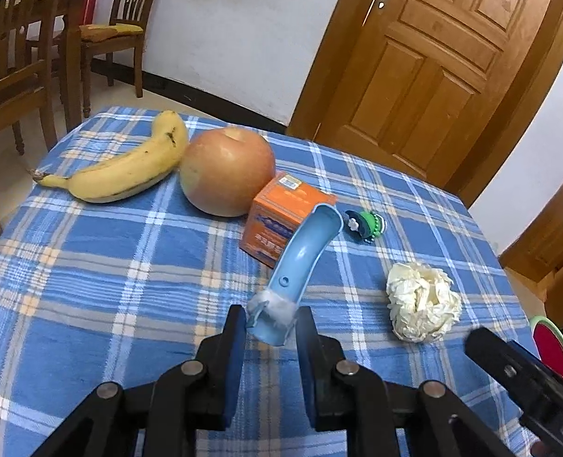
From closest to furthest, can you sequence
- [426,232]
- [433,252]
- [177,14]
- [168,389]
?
[168,389] → [433,252] → [426,232] → [177,14]

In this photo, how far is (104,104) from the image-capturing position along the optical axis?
1.310 m

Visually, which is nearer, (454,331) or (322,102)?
(454,331)

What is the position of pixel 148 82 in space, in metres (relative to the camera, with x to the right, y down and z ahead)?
(-0.840, -0.946, 1.503)

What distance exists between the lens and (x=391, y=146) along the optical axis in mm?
1416

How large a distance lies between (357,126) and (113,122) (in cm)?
139.3

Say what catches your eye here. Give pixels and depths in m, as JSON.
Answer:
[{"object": "blue handle", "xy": [300, 259], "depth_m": 0.137}, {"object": "small green toy", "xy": [365, 224], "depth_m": 0.245}]

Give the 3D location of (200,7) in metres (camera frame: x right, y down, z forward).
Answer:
(-0.408, -1.159, 1.109)

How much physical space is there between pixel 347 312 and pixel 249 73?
137.8 centimetres

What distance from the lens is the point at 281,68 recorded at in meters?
1.195

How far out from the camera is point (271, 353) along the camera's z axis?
154 mm

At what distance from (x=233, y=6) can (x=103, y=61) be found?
3.340 feet

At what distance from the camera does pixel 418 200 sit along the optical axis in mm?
355

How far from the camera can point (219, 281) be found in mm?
177

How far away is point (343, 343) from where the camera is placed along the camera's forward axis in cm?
17.4

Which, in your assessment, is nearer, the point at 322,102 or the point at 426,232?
the point at 426,232

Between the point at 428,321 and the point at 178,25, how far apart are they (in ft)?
5.621

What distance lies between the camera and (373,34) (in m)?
1.122
